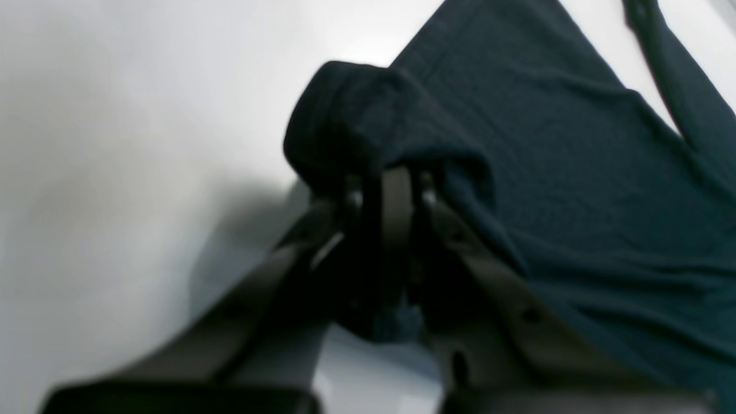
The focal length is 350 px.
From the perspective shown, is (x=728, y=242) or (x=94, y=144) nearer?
(x=94, y=144)

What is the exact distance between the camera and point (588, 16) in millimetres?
313

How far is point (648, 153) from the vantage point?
0.31 m

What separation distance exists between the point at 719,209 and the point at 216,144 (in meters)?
0.46

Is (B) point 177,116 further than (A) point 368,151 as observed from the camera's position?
Yes

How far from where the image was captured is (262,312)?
0.209 ft

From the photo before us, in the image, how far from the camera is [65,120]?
175 millimetres

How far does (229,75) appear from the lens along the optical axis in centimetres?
20.3

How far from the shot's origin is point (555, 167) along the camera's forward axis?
26.8cm

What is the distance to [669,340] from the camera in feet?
0.84

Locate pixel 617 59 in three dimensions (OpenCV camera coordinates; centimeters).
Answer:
(23.7, -14.0, 31.6)

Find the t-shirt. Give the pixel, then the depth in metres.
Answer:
(571, 162), 0.275 metres

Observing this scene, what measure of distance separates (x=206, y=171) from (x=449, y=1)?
0.708ft

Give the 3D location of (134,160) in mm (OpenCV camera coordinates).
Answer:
(-120, -24, 182)

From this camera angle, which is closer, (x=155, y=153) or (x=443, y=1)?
(x=155, y=153)

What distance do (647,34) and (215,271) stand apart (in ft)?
1.46

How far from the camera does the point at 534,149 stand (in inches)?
10.39

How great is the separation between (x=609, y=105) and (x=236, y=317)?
1.151 ft
